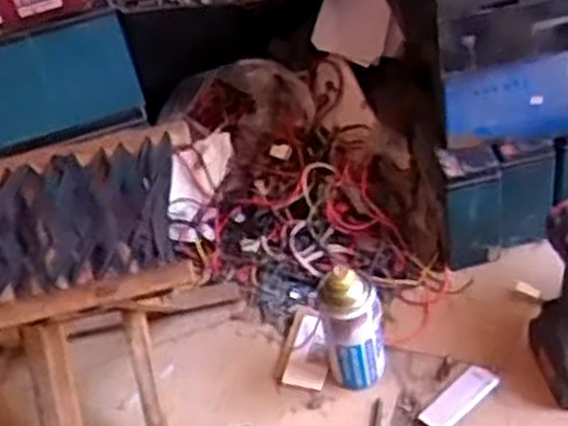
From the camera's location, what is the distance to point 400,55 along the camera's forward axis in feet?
3.938

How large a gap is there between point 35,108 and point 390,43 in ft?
1.594

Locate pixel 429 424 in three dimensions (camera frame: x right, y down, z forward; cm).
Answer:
(16.9, 24.5, 99.8)

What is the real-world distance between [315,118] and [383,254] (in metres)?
0.254

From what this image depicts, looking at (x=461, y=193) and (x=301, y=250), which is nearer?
(x=461, y=193)

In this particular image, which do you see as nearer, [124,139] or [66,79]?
[124,139]

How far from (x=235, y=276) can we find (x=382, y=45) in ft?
1.241

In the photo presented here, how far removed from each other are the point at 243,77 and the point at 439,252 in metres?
0.398

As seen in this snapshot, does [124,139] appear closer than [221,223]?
Yes

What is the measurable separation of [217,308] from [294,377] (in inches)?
6.31

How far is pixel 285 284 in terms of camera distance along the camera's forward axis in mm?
1174

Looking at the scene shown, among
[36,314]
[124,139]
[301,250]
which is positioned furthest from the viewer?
[301,250]

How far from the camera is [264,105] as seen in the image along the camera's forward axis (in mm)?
1305

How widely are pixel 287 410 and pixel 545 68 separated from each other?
0.516m

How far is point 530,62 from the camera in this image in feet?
3.289

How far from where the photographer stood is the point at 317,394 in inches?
41.51

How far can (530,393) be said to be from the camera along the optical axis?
3.323ft

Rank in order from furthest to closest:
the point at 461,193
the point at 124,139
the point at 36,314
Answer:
the point at 461,193 > the point at 124,139 > the point at 36,314

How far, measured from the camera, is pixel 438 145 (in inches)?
45.83

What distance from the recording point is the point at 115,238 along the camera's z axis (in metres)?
0.876

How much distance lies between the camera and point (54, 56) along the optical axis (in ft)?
3.791

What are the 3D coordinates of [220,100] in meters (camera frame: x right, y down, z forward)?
(-0.095, -0.173, 1.341)

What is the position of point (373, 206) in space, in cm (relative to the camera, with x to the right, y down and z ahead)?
(12.3, -0.9, 118.0)
